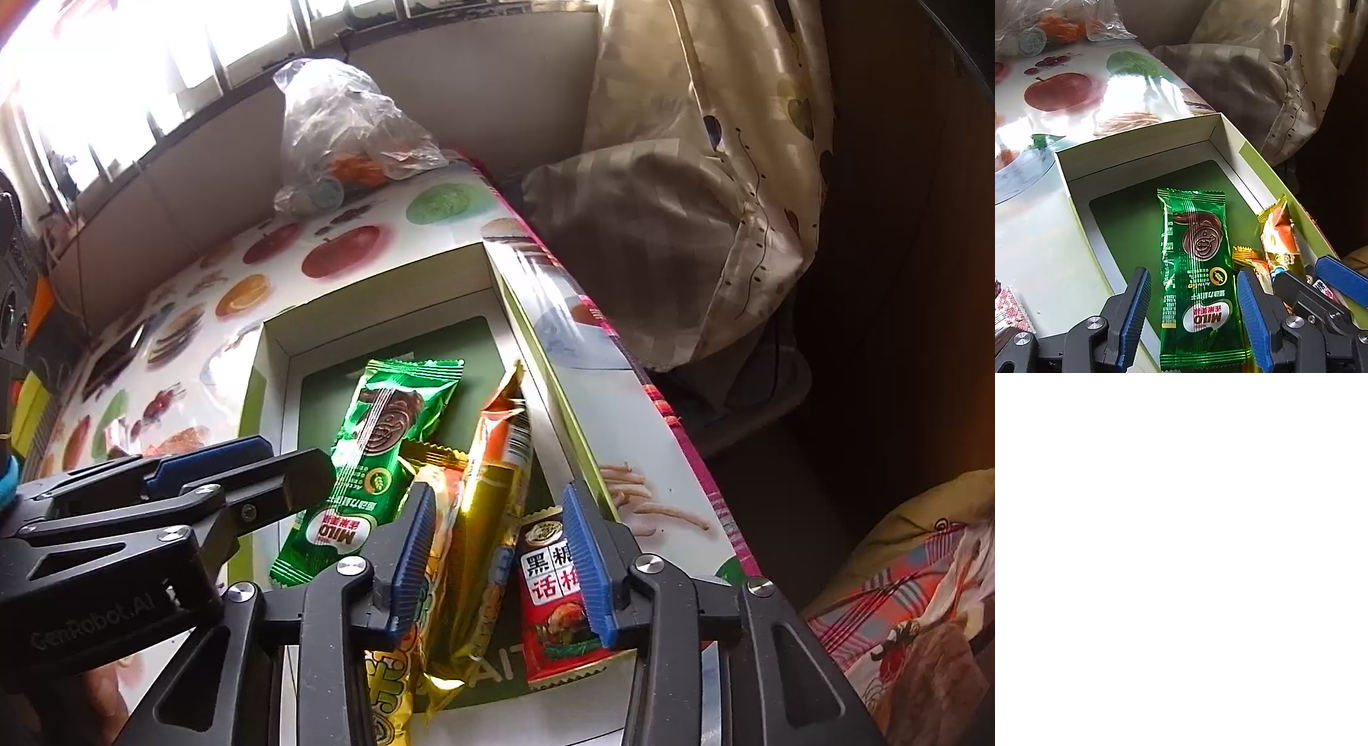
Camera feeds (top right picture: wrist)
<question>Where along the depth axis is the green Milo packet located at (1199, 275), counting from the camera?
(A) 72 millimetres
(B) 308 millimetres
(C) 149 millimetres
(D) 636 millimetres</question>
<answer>(C) 149 millimetres</answer>
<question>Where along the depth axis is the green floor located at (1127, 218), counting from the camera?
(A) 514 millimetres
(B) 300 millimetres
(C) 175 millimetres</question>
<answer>(C) 175 millimetres</answer>
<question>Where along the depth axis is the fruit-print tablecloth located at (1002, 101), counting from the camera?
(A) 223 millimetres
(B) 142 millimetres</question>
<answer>(A) 223 millimetres</answer>
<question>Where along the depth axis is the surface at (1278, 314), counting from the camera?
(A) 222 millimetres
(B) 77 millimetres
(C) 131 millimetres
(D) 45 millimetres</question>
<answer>(B) 77 millimetres</answer>
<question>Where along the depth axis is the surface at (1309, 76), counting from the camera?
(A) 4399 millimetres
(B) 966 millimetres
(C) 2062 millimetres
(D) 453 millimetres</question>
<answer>(D) 453 millimetres</answer>
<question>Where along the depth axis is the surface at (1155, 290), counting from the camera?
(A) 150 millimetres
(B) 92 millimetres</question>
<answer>(A) 150 millimetres</answer>
